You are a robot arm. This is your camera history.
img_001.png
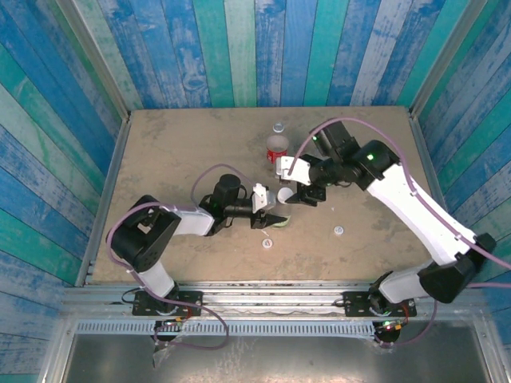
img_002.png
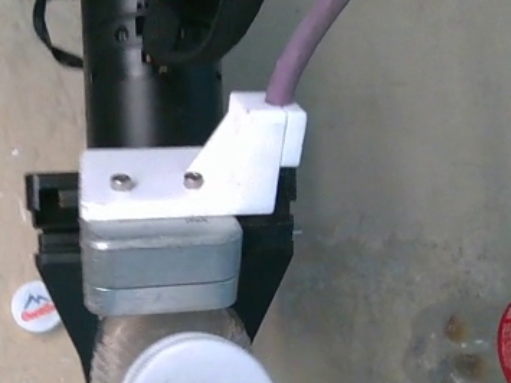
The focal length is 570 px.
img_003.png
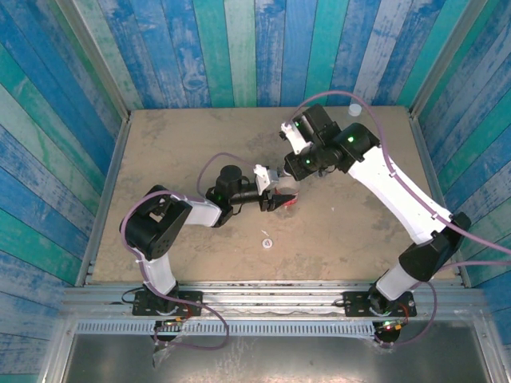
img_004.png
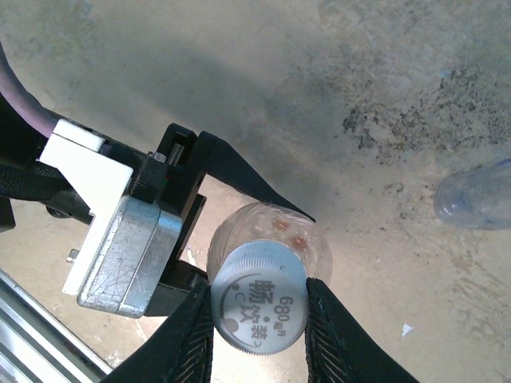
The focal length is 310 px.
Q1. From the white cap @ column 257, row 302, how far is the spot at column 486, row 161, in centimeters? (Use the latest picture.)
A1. about 35.8 cm

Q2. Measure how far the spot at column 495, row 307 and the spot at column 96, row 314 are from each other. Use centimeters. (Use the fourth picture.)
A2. about 43.9 cm

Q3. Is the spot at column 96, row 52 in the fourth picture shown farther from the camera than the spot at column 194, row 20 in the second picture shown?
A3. yes

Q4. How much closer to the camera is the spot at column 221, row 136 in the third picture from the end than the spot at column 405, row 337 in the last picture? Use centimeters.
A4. 17.5 cm

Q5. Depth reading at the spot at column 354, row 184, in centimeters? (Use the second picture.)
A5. about 41.9 cm

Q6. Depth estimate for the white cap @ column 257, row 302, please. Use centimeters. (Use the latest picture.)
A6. about 8.9 cm

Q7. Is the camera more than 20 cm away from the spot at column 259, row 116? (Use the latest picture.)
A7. yes

